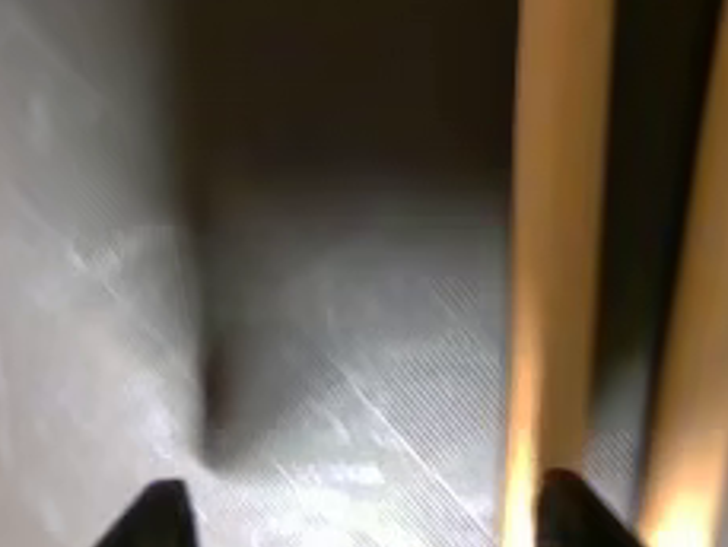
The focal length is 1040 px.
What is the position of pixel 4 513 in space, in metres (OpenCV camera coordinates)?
(-0.039, 0.026, 0.113)

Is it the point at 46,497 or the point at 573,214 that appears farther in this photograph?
the point at 46,497

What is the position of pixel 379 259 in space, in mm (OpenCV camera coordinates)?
(2, -1, 97)

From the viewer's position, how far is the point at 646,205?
9.3 centimetres

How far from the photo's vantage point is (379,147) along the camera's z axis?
9.2 cm

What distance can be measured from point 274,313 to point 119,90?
0.026m

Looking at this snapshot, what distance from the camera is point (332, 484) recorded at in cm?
10.9

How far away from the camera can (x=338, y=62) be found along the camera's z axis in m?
0.089

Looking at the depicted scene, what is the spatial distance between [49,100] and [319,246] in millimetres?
28

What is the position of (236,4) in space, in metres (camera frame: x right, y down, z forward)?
(-0.011, -0.023, 0.087)

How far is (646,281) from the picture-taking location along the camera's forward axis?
0.097 metres

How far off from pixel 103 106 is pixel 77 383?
0.030 metres

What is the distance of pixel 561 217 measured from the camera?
0.297 feet

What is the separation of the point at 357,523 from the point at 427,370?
2.0 cm

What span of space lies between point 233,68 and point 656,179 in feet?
0.128

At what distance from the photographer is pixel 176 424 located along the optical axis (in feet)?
0.350

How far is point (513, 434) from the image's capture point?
102 millimetres

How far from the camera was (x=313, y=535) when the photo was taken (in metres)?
0.112

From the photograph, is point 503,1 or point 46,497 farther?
point 46,497

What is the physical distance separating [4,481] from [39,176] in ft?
0.117

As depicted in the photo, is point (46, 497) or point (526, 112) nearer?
point (526, 112)
